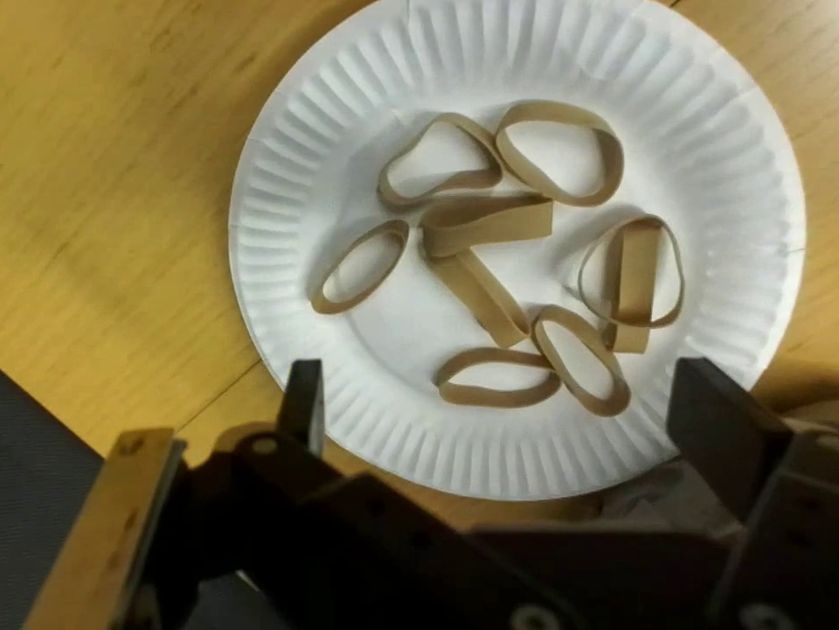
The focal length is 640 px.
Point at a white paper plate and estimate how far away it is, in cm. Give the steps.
Location: (299, 131)
Opposite edges: (229, 251), (804, 251)
Size in the image = 804 - 229 = 575 px
Actual size: about 22.9 cm
Depth = focal length * actual size / size in the image = 640 * 22.9 / 575 = 25.5 cm
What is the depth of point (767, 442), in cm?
11.8
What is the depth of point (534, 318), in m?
0.272
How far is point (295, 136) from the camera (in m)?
0.262
